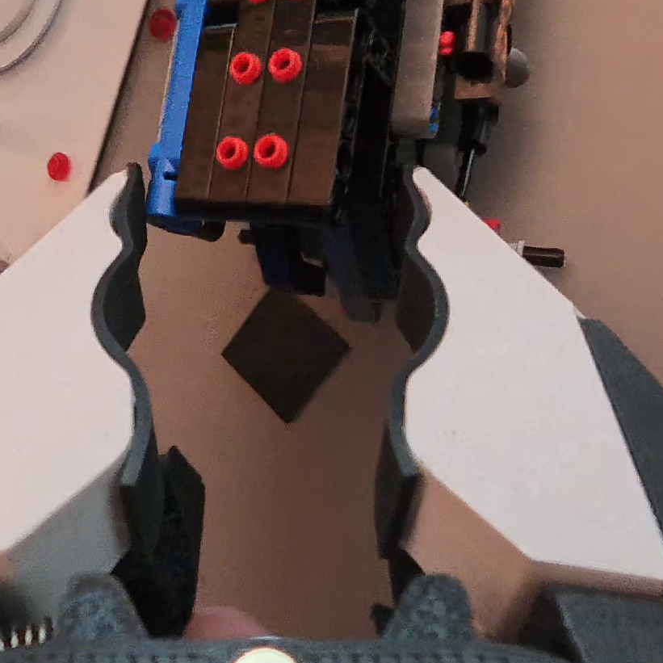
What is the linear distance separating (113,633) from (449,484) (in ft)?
0.117

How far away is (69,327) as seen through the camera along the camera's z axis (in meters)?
0.087

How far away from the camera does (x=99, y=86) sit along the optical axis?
0.772 ft

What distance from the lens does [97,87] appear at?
9.29 inches

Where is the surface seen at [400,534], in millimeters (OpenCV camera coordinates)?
(8, 23, 83)

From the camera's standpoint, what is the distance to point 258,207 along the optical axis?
0.375ft

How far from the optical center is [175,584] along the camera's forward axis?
0.217 meters

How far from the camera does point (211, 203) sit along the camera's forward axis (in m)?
0.117

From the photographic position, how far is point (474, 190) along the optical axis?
0.606ft

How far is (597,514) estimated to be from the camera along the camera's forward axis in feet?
0.237

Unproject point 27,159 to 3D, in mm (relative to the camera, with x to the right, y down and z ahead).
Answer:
(-128, -72, 252)

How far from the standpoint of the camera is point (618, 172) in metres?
0.170

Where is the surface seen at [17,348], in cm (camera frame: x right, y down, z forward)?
(-4.2, 0.2, 8.4)
